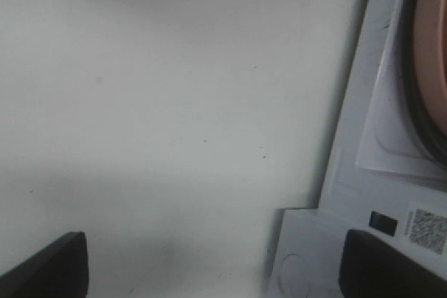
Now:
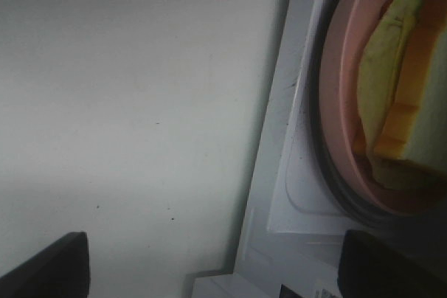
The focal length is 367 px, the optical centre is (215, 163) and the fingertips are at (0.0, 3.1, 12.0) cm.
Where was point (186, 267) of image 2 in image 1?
[274, 203]
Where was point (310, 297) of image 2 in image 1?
[404, 218]
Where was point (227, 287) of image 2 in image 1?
[316, 218]
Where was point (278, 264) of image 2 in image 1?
[368, 194]
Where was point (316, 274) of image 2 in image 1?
[411, 196]
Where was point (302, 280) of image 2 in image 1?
[394, 204]
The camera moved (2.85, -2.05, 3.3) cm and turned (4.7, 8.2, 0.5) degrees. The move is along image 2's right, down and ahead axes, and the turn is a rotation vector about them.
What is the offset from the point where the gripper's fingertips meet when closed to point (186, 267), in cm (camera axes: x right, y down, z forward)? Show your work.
Same point in image 1: (274, 203)
Lens distortion: small
With the camera's turn undone = (274, 203) rotated by (-4.7, -8.2, -0.5) degrees = (222, 233)
Parallax in x = 222 − 186 = 36 px
Pixels from centre = 222 − 215 = 7 px
Depth = (focal length × move right − pixels from centre × move ahead) / parallax = (367 × 2.85 − 7 × 3.3) / 36 = (1045.95 − 23.1) / 36 = 1022.85 / 36 = 28.4 cm
Right of the camera = (x − centre x) × depth / focal length = (186 − 215) × 28.4 / 367 = -2.2 cm
Down from the camera = (y − centre y) × depth / focal length = (267 − 163) × 28.4 / 367 = 8.0 cm
From the fingertips = (right, down, depth) − fingertips = (-2.2, 8.0, 28.4) − (0.0, 3.1, 12.0) = (-2.2, 4.9, 16.4) cm
Would the fingertips close on that exact spot? no
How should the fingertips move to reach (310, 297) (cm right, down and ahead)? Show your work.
Same point in image 1: (404, 218)
Lens distortion: small
With the camera's turn undone = (404, 218) rotated by (-4.7, -8.2, -0.5) degrees = (345, 244)
Parallax in y = 244 − 297 = -53 px
Pixels from centre = 244 − 163 = 81 px
Depth = (focal length × move down − pixels from centre × move ahead) / parallax = (367 × (-2.05) − 81 × 3.3) / (-53) = (-752.35 − 267.3) / (-53) = -1019.65 / (-53) = 19.2 cm
Right of the camera = (x − centre x) × depth / focal length = (310 − 215) × 19.2 / 367 = 5.0 cm
Down from the camera = (y − centre y) × depth / focal length = (297 − 163) × 19.2 / 367 = 7.0 cm
From the fingertips = (right, down, depth) − fingertips = (5.0, 7.0, 19.2) − (0.0, 3.1, 12.0) = (5.0, 3.9, 7.2) cm
Would the fingertips close on that exact spot? no
